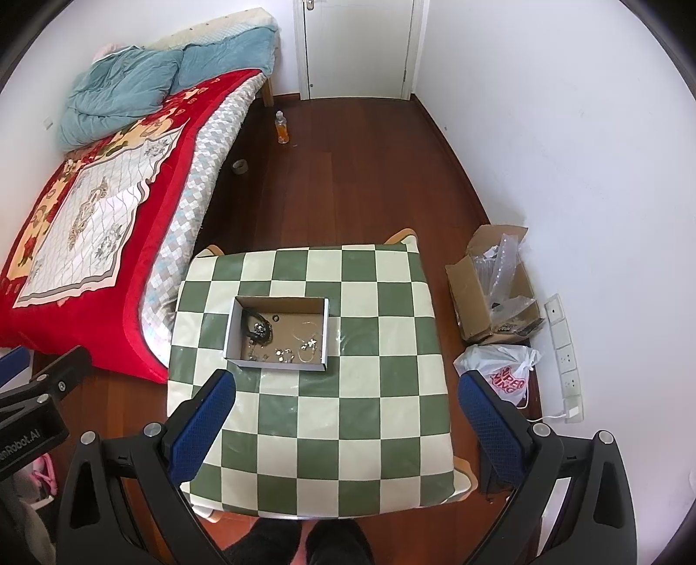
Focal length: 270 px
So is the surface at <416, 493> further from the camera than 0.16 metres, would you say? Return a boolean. true
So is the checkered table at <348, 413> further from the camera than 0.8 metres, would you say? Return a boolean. false
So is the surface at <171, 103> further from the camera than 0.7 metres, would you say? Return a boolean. true
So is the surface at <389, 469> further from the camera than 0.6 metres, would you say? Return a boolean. false
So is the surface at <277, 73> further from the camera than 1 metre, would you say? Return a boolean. true
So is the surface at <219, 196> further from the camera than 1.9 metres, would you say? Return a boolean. false
